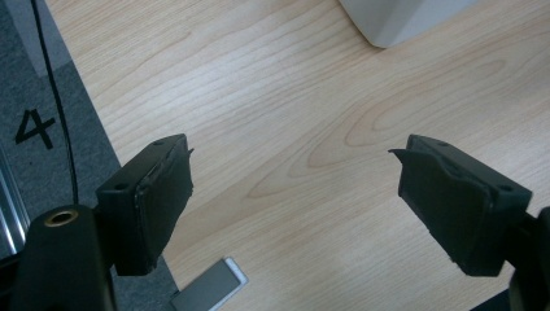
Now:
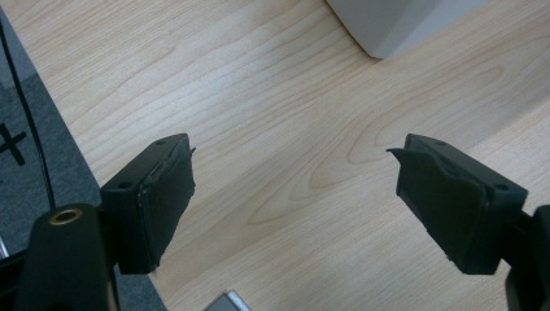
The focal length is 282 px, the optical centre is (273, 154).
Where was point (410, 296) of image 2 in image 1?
[398, 274]
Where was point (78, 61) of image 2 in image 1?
[104, 42]
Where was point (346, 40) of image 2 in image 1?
[351, 30]
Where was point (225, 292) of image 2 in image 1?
[222, 258]
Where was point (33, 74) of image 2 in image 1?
[64, 64]
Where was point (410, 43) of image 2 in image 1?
[410, 33]
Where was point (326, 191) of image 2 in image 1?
[323, 170]
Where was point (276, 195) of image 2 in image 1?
[276, 171]
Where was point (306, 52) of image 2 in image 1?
[312, 40]
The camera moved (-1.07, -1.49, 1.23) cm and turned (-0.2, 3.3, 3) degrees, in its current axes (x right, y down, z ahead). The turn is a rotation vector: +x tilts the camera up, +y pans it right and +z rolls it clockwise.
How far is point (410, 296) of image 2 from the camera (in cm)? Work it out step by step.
Same point in image 1: (398, 274)
Lens distortion: small
With the camera's turn undone = (398, 274) rotated by (0.2, -3.3, -3) degrees = (385, 264)
Shift in y = 264 - 296 = -32 px
Pixels from centre = 264 - 154 = 110 px
Depth = (focal length * move down - pixels from centre * move ahead) / shift = (282 * (-1.49) - 110 * 1.23) / (-32) = (-420.18 - 135.3) / (-32) = -555.48 / (-32) = 17.4 cm
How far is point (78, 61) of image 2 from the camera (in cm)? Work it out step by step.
Same point in image 1: (104, 42)
Lens distortion: small
With the camera's turn undone = (104, 42) rotated by (0.2, -3.3, -3) degrees = (75, 46)
Shift in y = 46 - 61 = -15 px
Pixels from centre = 46 - 154 = -108 px
Depth = (focal length * move down - pixels from centre * move ahead) / shift = (282 * (-1.49) - (-108) * 1.23) / (-15) = (-420.18 - (-132.84)) / (-15) = -287.34 / (-15) = 19.2 cm
